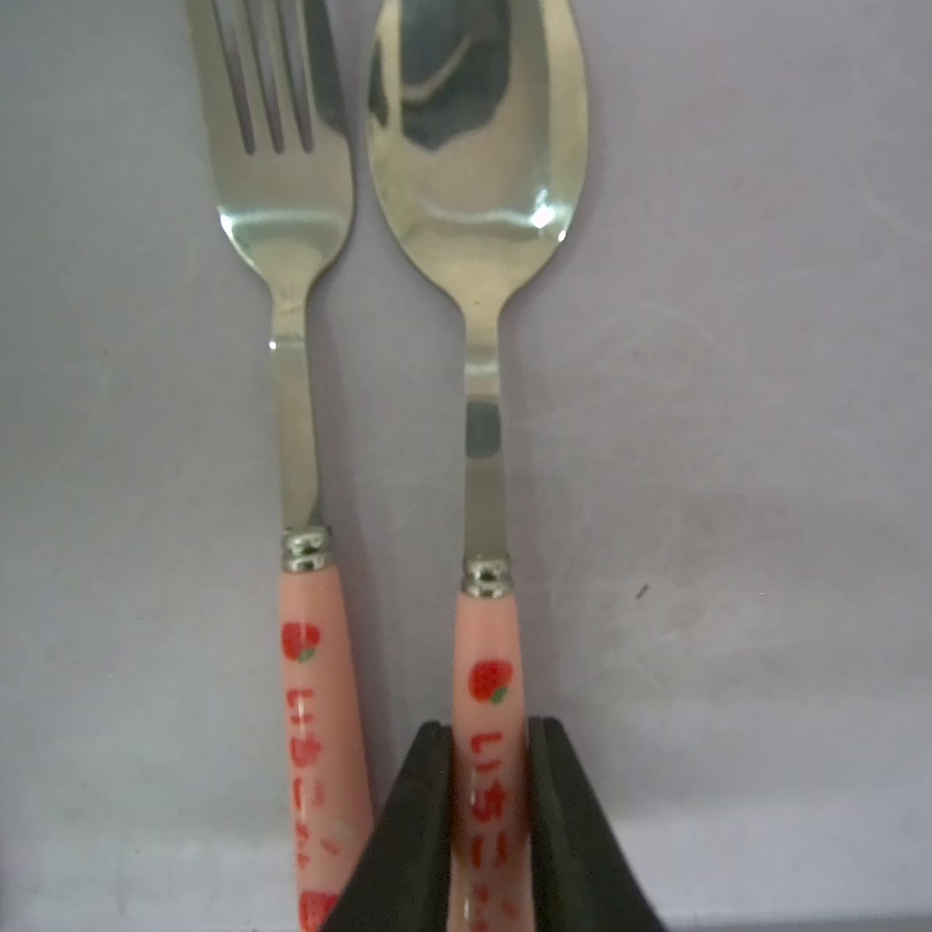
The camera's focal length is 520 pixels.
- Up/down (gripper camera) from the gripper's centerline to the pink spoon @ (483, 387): Up.
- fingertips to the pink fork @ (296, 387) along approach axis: 2.6 centimeters.
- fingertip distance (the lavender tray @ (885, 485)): 8.8 centimeters.
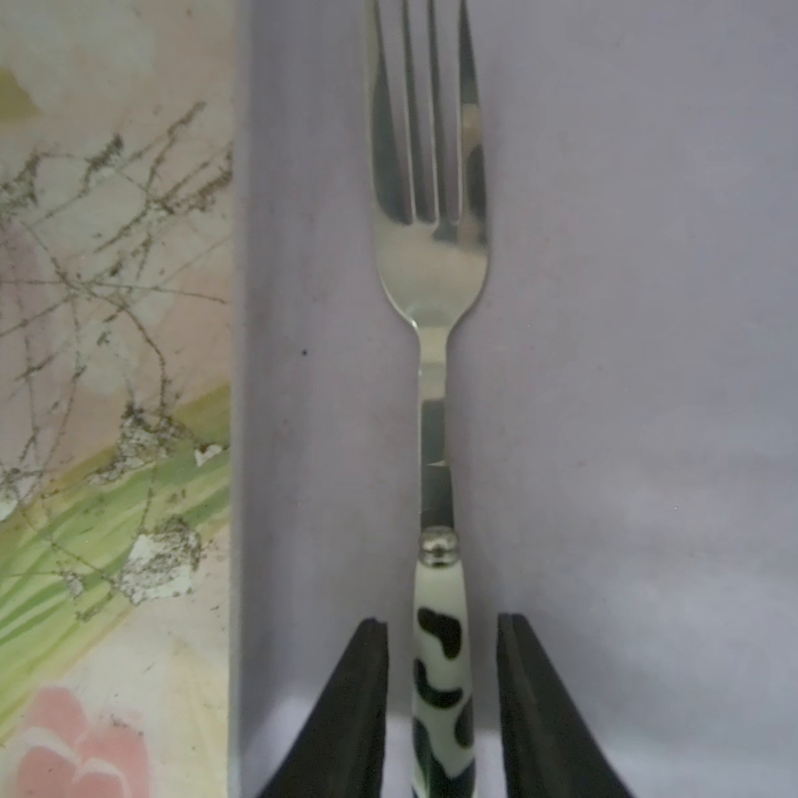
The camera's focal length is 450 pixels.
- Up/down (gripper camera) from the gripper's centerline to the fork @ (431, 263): Up.
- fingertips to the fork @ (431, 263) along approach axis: 2.9 centimeters.
